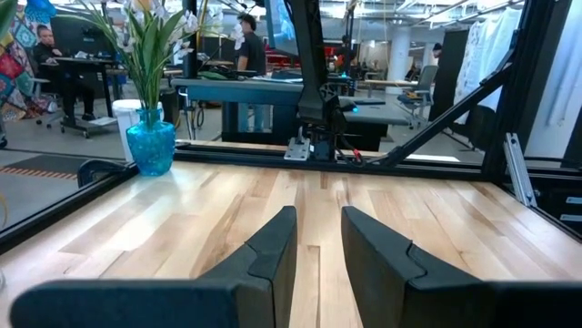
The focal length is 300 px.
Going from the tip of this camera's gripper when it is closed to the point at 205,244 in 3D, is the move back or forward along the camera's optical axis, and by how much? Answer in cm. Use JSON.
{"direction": "forward", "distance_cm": 25.7}

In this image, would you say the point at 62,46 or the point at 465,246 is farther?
the point at 62,46

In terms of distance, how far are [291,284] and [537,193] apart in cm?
71.6

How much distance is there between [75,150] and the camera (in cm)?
325.2

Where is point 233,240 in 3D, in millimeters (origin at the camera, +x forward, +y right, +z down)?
(376, -77, 95)

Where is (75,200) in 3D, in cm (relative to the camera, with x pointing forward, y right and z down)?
(43.3, -32.4, 5.1)

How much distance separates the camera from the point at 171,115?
3411 mm

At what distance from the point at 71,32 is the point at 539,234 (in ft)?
15.598

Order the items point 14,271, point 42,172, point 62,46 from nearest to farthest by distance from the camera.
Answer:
point 14,271 < point 42,172 < point 62,46

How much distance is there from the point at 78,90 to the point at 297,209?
14.669ft

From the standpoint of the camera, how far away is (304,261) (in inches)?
13.55

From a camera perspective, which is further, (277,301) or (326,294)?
(326,294)

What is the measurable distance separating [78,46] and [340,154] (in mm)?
4363

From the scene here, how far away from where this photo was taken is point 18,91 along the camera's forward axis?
159.31 inches

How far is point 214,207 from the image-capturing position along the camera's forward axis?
1.507 ft

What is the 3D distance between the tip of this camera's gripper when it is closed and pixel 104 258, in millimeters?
327

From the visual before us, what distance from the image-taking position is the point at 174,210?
0.444m

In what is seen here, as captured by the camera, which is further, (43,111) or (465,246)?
(43,111)

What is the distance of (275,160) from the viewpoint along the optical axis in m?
0.639

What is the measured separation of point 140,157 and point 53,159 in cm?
323.1

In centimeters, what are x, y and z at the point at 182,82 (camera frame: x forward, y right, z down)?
(97.3, -36.9, -27.9)

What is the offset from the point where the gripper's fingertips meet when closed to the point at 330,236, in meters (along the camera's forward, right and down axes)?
(0.288, 0.040, 0.075)

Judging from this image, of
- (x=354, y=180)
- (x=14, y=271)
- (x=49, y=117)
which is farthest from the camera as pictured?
(x=49, y=117)

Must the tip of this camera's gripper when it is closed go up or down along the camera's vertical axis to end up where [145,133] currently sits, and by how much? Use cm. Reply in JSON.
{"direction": "up", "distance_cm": 8.0}

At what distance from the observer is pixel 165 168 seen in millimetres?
580

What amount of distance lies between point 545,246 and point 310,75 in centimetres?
44.7

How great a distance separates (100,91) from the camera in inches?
161.59
